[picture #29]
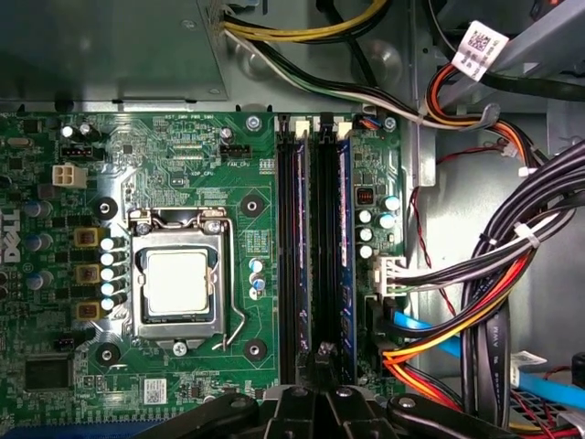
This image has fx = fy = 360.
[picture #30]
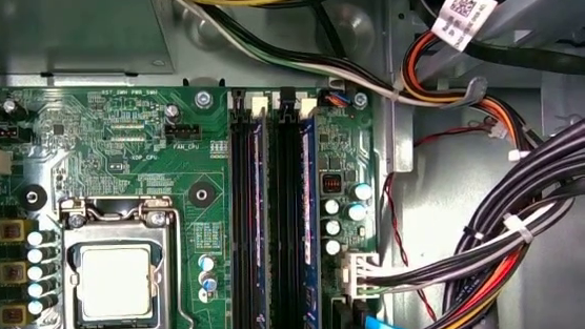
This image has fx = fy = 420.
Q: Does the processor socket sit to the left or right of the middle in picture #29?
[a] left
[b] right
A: [a] left
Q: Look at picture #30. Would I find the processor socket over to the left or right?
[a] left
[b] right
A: [a] left
